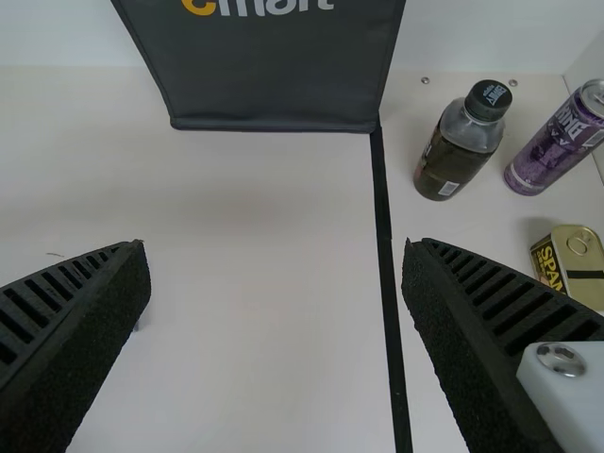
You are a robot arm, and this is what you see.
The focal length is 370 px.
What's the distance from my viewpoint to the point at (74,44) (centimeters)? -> 56.1
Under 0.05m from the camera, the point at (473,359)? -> no
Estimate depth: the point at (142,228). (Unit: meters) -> 0.475
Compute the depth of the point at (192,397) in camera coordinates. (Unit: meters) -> 0.392
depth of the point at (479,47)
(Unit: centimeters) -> 56.3
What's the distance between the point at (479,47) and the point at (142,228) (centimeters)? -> 56.0
